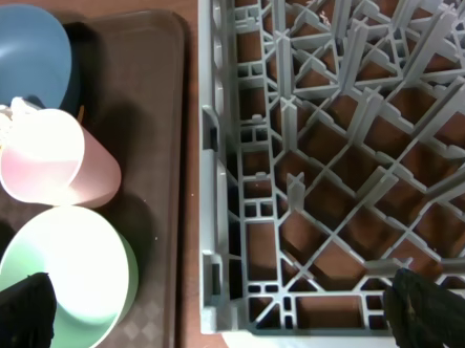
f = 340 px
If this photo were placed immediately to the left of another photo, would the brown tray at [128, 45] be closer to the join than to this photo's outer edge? no
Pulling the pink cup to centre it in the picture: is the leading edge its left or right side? right
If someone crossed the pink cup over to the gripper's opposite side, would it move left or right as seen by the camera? right
